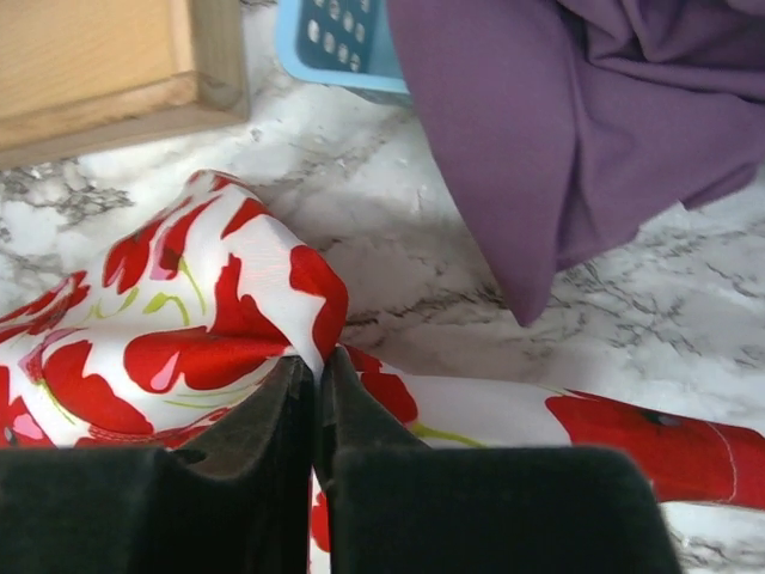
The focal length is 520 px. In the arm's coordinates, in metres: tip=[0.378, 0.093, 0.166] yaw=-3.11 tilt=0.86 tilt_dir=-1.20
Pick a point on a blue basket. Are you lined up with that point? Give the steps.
Blue basket: at (334, 35)
Going straight down, the gripper lands at: (428, 303)
Gap right in the image ≈ -0.033 m
Gap up in the image ≈ 0.129 m
Image right, in the arm's axes = (cos(yaw), sin(yaw)) = (cos(-3.11), sin(-3.11)) = (-1.000, -0.032)
Image up, in the arm's axes = (-sin(yaw), cos(yaw)) = (0.032, -1.000)
Move = gap right × image right + gap up × image up = -0.033 × (-1.000, -0.032) + 0.129 × (0.032, -1.000) = (0.037, -0.128) m
New position = tip + move = (0.378, 0.093) + (0.037, -0.128) = (0.415, -0.035) m
Distance to move = √(0.037² + (-0.128)²) = 0.133 m
Lined up (within 0.02 m)? 0.133 ≥ 0.02, so no
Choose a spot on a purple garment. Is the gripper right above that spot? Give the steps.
Purple garment: at (594, 116)
Going straight down, the gripper lands at: (428, 303)
Gap right in the image ≈ 0.073 m
Gap up in the image ≈ 0.072 m
Image right, in the arm's axes = (cos(yaw), sin(yaw)) = (cos(-3.11), sin(-3.11)) = (-1.000, -0.032)
Image up, in the arm's axes = (-sin(yaw), cos(yaw)) = (0.032, -1.000)
Move = gap right × image right + gap up × image up = 0.073 × (-1.000, -0.032) + 0.072 × (0.032, -1.000) = (-0.071, -0.074) m
New position = tip + move = (0.378, 0.093) + (-0.071, -0.074) = (0.307, 0.019) m
Distance to move = √((-0.071)² + (-0.074)²) = 0.103 m
Lined up (within 0.02 m)? 0.103 ≥ 0.02, so no
